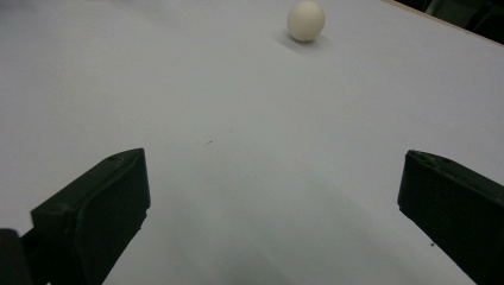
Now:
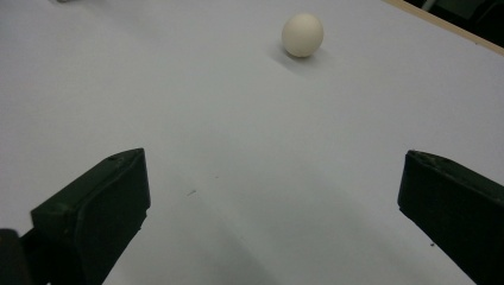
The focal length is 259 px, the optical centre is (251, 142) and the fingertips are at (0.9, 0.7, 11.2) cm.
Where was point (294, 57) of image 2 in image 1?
[298, 42]
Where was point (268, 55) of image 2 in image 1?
[273, 39]
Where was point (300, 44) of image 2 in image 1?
[304, 28]
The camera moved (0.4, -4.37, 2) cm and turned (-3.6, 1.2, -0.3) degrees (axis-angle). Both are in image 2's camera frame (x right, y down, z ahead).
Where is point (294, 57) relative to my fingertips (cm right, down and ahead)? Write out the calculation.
Match in image 1: (298, 42)
Lens distortion: small
Without the rotation = (298, 42) rotated by (3.6, -1.2, 0.3) degrees = (294, 23)
Disparity in y = 23 - 57 = -34 px
Pixels from centre = 23 - 142 = -119 px
Depth = (focal length * move down - pixels from centre * move ahead) / disparity = (259 * (-4.37) - (-119) * 2) / (-34) = (-1131.83 - (-238)) / (-34) = -893.83 / (-34) = 26.3 cm
Right of the camera = (x - centre x) * depth / focal length = (294 - 251) * 26.3 / 259 = 4.4 cm
Down from the camera = (y - centre y) * depth / focal length = (57 - 142) * 26.3 / 259 = -8.6 cm
From the fingertips = (right, down, depth) - fingertips = (4.4, -8.6, 26.3) - (0.9, 0.7, 11.2) = (3.5, -9.3, 15.1) cm
If I closed now, would that point be between the fingertips? no
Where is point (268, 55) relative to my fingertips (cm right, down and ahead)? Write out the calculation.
Match in image 1: (273, 39)
Lens distortion: small
Without the rotation = (273, 39) rotated by (3.6, -1.2, 0.3) degrees = (269, 20)
Disparity in y = 20 - 55 = -35 px
Pixels from centre = 20 - 142 = -122 px
Depth = (focal length * move down - pixels from centre * move ahead) / disparity = (259 * (-4.37) - (-122) * 2) / (-35) = (-1131.83 - (-244)) / (-35) = -887.83 / (-35) = 25.4 cm
Right of the camera = (x - centre x) * depth / focal length = (268 - 251) * 25.4 / 259 = 1.7 cm
Down from the camera = (y - centre y) * depth / focal length = (55 - 142) * 25.4 / 259 = -8.5 cm
From the fingertips = (right, down, depth) - fingertips = (1.7, -8.5, 25.4) - (0.9, 0.7, 11.2) = (0.8, -9.2, 14.2) cm
If I closed now, would that point be between the fingertips? no
